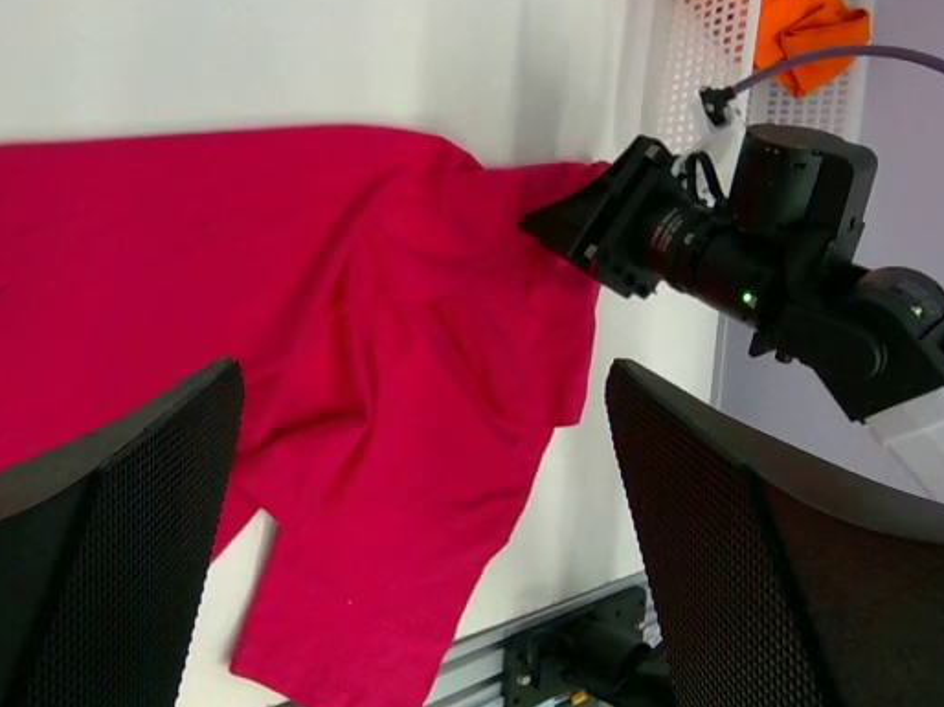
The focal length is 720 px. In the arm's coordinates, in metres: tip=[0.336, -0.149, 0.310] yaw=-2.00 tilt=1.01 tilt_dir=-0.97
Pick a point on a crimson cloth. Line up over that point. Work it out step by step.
Crimson cloth: pixel (39, 289)
Spot straight below the gripper: (69, 292)
Offset right in the image ≈ -0.015 m
Offset up in the image ≈ 0.003 m
Image right, in the arm's axes = (cos(yaw), sin(yaw)) = (cos(-2.00), sin(-2.00)) = (-0.416, -0.909)
Image up, in the arm's axes = (-sin(yaw), cos(yaw)) = (0.909, -0.416)
Move = offset right × image right + offset up × image up = -0.015 × (-0.416, -0.909) + 0.003 × (0.909, -0.416) = (0.009, 0.012) m
Target = tip + move = (0.336, -0.149) + (0.009, 0.012) = (0.345, -0.137) m
Distance to move = √(0.009² + 0.012²) = 0.015 m
Lined up before moving (within 0.02 m)? 0.015 < 0.02, so yes
